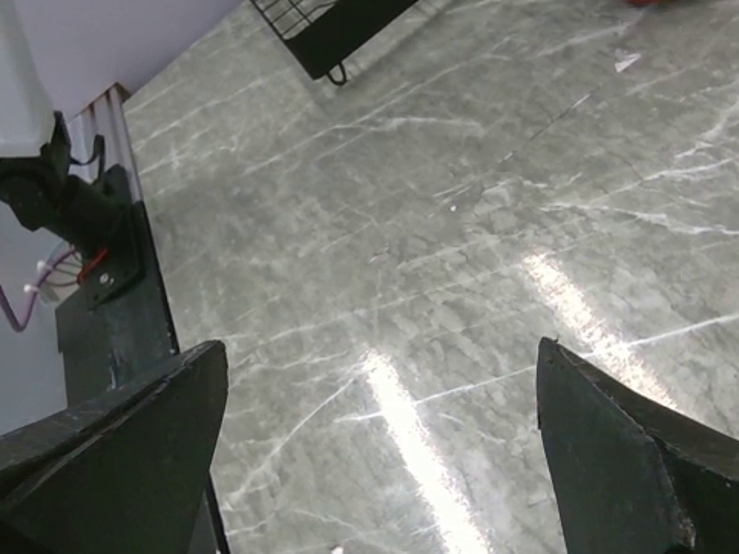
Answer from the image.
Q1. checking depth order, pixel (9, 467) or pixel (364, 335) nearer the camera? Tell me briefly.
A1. Of pixel (9, 467) and pixel (364, 335), the camera is closer to pixel (9, 467).

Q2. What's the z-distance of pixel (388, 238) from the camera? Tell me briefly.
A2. The camera is separated from pixel (388, 238) by 462 mm.

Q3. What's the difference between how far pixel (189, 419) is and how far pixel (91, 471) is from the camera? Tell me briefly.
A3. The difference in camera distance, pixel (189, 419) minus pixel (91, 471), is 37 mm.

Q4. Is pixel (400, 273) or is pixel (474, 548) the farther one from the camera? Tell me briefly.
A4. Comparing how far pixel (400, 273) and pixel (474, 548) are from the camera, the farther is pixel (400, 273).

